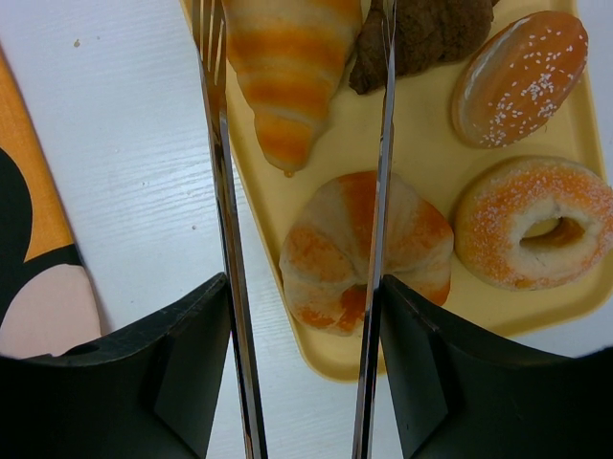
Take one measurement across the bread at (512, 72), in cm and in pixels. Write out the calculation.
True span ≈ 5.3 cm
Opposite edges: (484, 46), (555, 111)
Span in pixels = sqrt((555 - 484)^2 + (111 - 46)^2) = 96 px
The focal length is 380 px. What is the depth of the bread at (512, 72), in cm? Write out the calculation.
Depth = focal length * true span / span in pixels = 380 * 5.3 / 96 = 21.0 cm
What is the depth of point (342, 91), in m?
0.233
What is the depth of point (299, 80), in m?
0.196
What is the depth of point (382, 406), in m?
0.276
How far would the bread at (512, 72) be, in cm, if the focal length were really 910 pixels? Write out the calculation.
Depth = focal length * true span / span in pixels = 910 * 5.3 / 96 = 50.2 cm
